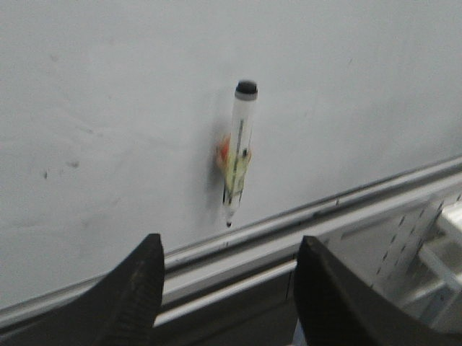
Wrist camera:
The forward distance from the fingertips along the gripper's pointing direction to the marker near (236,153) is 14 centimetres.
Along where the gripper points, the separation between its tips and the whiteboard near (118,88) is 12 centimetres.
The alignment correction needed for the whiteboard near (118,88) in the gripper's frame is 7 centimetres to the left and 4 centimetres up.
